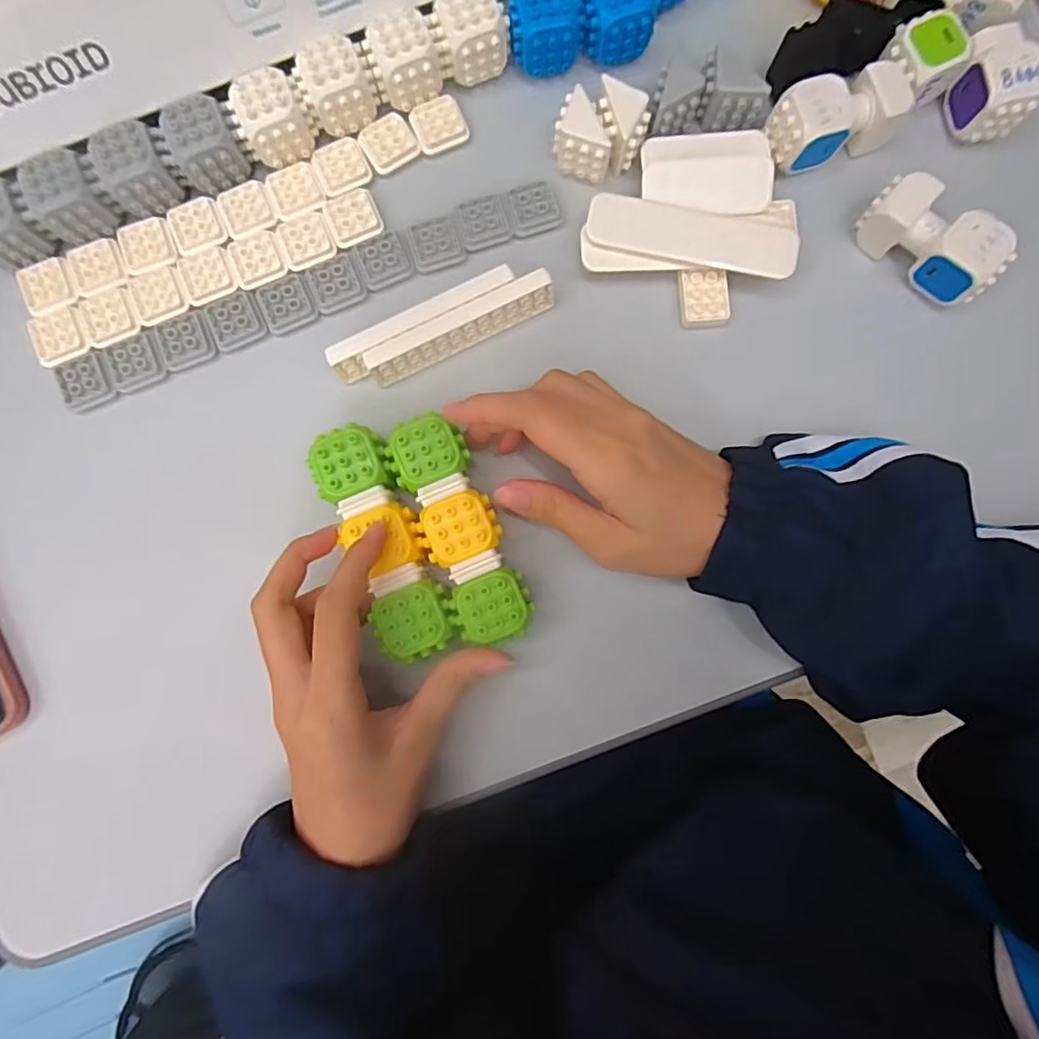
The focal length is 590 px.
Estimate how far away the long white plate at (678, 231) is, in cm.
29.7
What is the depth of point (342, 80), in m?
0.29
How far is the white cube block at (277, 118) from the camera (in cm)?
30.4
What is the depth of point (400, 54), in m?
0.29
